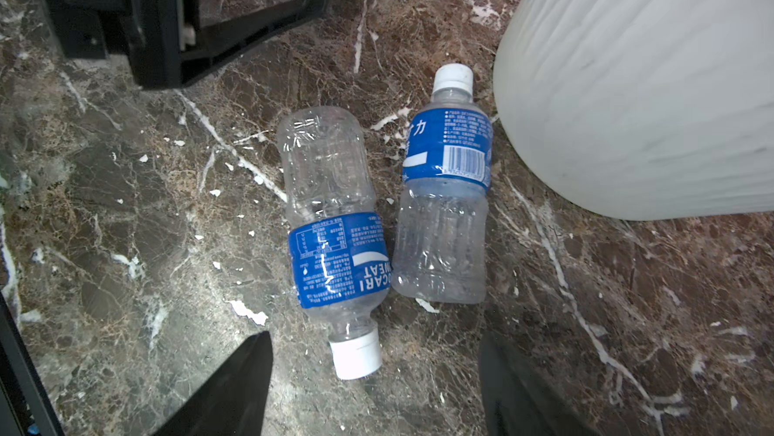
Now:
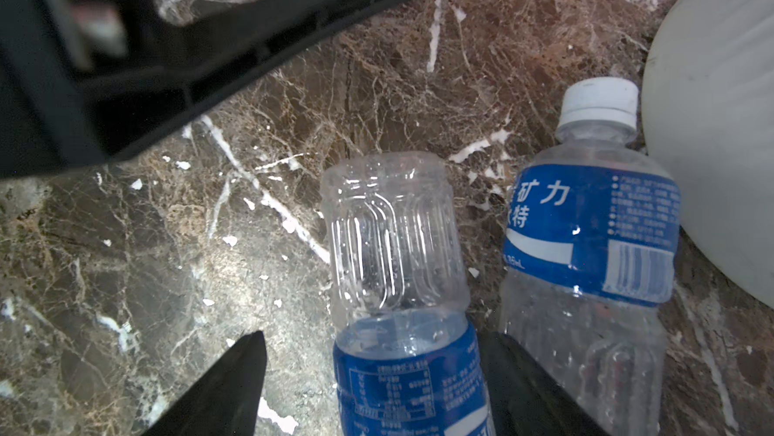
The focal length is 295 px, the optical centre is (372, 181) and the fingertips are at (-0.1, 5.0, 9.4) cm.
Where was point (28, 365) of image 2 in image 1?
[54, 296]
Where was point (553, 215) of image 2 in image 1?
[419, 139]
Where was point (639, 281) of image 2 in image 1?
[460, 165]
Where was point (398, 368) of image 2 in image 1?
[324, 223]
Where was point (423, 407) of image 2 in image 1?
[339, 243]
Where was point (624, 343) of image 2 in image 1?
[456, 203]
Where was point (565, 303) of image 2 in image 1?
[425, 187]
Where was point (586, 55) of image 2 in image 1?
[458, 59]
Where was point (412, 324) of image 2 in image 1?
[337, 210]
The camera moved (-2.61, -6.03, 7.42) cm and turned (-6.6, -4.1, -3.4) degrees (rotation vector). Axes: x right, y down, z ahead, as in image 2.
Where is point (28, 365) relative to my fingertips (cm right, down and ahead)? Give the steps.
Same point in image 1: (54, 296)
Lens distortion: small
Without the rotation = (54, 296) rotated by (6.6, 4.1, 3.4) degrees = (101, 236)
Parallax in y = 236 − 365 = -129 px
Pixels from centre = 236 − 181 = 55 px
Depth = (focal length × move down − pixels from centre × move ahead) / parallax = (295 × (-6.03) − 55 × 7.42) / (-129) = (-1778.85 − 408.1) / (-129) = -2186.95 / (-129) = 17.0 cm
Right of the camera ≈ -20.0 cm
Down from the camera ≈ 9.9 cm
From the fingertips = (right, down, depth) − fingertips = (-20.0, 9.9, 17.0) − (-0.1, 5.0, 9.4) = (-19.9, 4.9, 7.6) cm
Would the fingertips close on that exact spot? no
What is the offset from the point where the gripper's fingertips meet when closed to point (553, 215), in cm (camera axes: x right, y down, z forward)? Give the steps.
Same point in image 1: (419, 139)
Lens distortion: small
Without the rotation = (419, 139) rotated by (6.6, 4.1, 3.4) degrees = (446, 106)
Parallax in y = 106 − 215 = -109 px
Pixels from centre = 106 − 181 = -75 px
Depth = (focal length × move down − pixels from centre × move ahead) / parallax = (295 × (-6.03) − (-75) × 7.42) / (-109) = (-1778.85 − (-556.5)) / (-109) = -1222.35 / (-109) = 11.2 cm
Right of the camera = (x − centre x) × depth / focal length = (553 − 372) × 11.2 / 295 = 6.9 cm
Down from the camera = (y − centre y) × depth / focal length = (215 − 181) × 11.2 / 295 = 1.3 cm
From the fingertips = (right, down, depth) − fingertips = (6.9, 1.3, 11.2) − (-0.1, 5.0, 9.4) = (7.0, -3.7, 1.8) cm
Would the fingertips close on that exact spot? no
